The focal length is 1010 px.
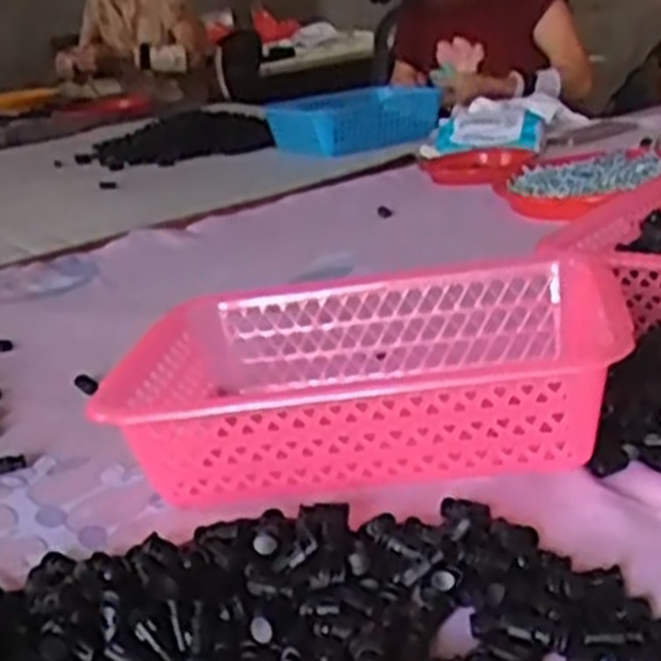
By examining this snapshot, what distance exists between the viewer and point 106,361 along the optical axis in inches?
32.74

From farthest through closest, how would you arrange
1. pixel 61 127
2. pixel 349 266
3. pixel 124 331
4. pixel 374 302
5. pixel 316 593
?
1. pixel 61 127
2. pixel 349 266
3. pixel 124 331
4. pixel 374 302
5. pixel 316 593

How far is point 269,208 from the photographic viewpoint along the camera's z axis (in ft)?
4.120

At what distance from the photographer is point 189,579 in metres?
0.473

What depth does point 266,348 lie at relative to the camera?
0.721 m

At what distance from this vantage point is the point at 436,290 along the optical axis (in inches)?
27.40

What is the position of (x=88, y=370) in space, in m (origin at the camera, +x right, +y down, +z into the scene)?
(-0.193, 0.032, 0.814)

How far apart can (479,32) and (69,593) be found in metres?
1.533

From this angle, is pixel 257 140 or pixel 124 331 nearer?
pixel 124 331

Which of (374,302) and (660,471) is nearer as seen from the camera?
(660,471)

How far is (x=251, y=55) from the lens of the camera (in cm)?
246.5

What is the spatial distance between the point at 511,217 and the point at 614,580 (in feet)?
2.256

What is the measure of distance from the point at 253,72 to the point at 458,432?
79.90 inches

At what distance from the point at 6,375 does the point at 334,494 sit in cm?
37.3

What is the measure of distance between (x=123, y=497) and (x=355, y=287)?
217mm

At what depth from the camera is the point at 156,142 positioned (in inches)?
67.85

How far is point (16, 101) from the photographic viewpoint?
252.3 centimetres

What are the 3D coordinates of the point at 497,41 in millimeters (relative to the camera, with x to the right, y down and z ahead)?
(295, -510, 1797)

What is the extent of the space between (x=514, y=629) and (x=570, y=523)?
101mm

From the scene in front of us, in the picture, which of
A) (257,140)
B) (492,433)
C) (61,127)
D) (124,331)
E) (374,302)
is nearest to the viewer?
(492,433)

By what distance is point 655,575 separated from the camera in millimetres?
471

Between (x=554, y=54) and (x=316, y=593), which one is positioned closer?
(x=316, y=593)

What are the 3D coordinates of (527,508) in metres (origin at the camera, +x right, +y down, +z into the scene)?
(0.108, 0.097, 0.543)
